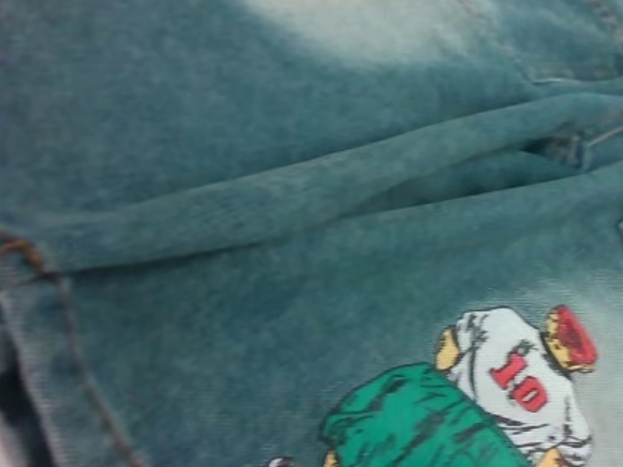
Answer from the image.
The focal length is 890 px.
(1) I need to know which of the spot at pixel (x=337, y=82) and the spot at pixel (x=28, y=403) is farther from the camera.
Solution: the spot at pixel (x=337, y=82)
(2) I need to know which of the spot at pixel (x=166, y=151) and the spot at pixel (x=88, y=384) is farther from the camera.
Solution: the spot at pixel (x=166, y=151)
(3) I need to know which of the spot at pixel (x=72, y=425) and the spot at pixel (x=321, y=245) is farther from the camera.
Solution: the spot at pixel (x=321, y=245)
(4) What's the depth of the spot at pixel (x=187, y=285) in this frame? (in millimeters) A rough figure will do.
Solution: around 218 mm
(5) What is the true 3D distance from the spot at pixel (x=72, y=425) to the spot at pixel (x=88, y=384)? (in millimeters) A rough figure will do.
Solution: around 10 mm
